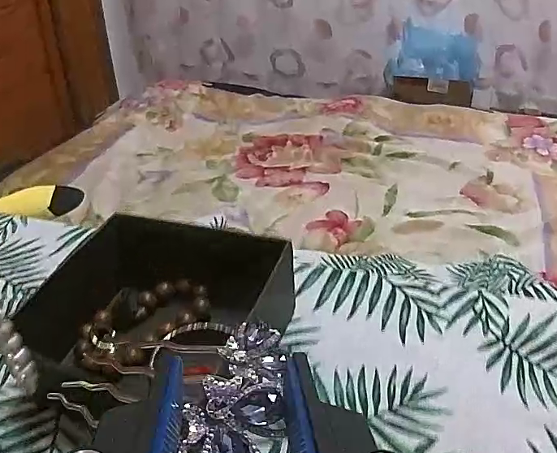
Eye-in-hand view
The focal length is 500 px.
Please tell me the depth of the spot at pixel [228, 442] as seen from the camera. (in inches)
4.6in or so.
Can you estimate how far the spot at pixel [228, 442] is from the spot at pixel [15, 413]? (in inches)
Estimated: 8.4in.
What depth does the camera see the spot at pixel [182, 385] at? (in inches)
The camera is 4.3in from the spot at pixel [182, 385].
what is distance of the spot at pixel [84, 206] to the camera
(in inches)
About 38.1in from the camera.
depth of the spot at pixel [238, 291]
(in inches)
12.5in or so.
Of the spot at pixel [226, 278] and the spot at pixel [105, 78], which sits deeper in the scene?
The spot at pixel [105, 78] is the farther one.
